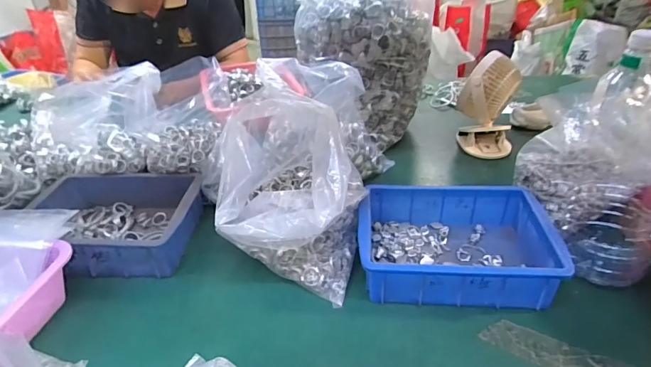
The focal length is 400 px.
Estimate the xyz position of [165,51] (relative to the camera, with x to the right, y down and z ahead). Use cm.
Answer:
(-46.9, -38.8, 116.7)

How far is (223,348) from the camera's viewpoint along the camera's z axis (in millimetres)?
463

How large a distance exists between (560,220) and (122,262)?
0.61m

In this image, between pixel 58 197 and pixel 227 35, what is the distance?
0.67 meters

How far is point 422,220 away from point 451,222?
45 millimetres

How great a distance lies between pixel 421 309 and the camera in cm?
49.6

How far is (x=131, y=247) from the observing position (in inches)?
21.07

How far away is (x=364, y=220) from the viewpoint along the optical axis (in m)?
0.54

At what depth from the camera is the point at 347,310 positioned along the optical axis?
0.50 meters

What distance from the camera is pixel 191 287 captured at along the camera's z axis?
54.8 cm

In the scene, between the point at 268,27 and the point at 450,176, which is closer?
the point at 450,176

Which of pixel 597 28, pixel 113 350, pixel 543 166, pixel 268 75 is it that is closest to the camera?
pixel 113 350

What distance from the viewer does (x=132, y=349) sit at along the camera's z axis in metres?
0.47

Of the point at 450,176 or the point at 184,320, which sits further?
the point at 450,176

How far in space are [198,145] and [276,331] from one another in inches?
13.11

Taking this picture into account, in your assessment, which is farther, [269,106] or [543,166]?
[543,166]

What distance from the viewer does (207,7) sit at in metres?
1.10

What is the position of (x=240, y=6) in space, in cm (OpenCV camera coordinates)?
(-55.9, -116.8, 261.3)

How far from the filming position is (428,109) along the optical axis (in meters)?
0.98

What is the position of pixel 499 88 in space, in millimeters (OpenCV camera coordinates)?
(322, -176, 736)

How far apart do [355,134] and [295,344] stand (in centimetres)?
37.3

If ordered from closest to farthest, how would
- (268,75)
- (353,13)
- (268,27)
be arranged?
(268,75) < (353,13) < (268,27)

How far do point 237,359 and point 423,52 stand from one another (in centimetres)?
64.1
